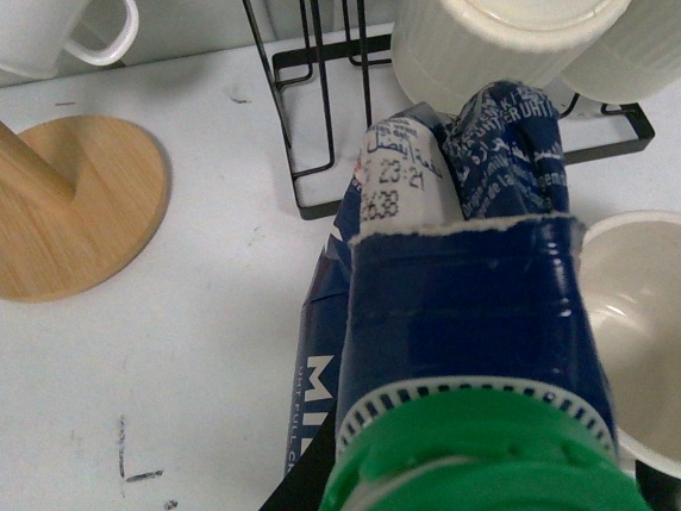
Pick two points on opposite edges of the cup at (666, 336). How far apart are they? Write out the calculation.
Actual span: about 9.9 cm
Opposite edges: (666, 212), (666, 473)
Apparent span = 473 - 212 = 261 px
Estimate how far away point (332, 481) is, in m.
0.060
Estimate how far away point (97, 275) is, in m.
0.260
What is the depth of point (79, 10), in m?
0.205
